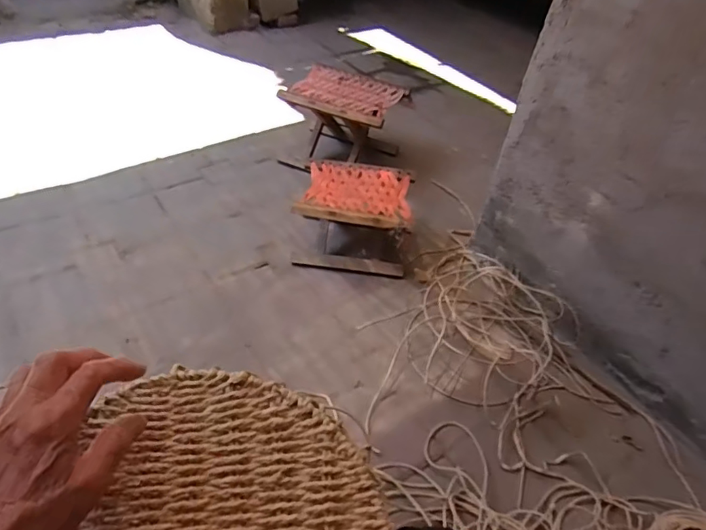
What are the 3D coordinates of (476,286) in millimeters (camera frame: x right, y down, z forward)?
(310, 54, 1303)

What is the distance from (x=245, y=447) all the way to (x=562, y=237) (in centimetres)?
95.6

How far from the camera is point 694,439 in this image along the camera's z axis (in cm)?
105.7

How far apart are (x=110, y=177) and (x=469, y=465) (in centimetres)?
122.9

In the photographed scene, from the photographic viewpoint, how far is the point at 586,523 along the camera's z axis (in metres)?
0.910

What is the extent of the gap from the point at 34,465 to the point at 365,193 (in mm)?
1050

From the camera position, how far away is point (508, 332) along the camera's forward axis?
1239 mm

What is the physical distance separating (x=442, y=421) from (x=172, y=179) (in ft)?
3.430

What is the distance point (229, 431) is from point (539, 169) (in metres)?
0.958

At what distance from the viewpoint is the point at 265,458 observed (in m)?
0.384

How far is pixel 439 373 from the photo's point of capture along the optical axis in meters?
1.123

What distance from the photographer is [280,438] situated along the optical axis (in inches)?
15.38

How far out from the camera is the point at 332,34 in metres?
2.727

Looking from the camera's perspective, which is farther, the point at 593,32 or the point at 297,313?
the point at 297,313

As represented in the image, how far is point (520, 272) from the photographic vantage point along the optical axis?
128.9cm

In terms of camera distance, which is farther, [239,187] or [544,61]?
[239,187]

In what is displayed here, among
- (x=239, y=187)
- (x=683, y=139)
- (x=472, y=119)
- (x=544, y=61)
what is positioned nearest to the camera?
(x=683, y=139)

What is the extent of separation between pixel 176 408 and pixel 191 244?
1001 mm

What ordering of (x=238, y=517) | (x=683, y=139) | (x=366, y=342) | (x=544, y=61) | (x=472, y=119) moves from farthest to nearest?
1. (x=472, y=119)
2. (x=366, y=342)
3. (x=544, y=61)
4. (x=683, y=139)
5. (x=238, y=517)

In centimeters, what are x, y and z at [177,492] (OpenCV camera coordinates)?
(-12.7, 16.4, 37.0)

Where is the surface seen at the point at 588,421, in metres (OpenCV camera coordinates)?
(0.499, 0.333, 1.110)

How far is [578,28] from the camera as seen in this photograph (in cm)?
95.2

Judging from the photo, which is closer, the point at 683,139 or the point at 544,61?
the point at 683,139
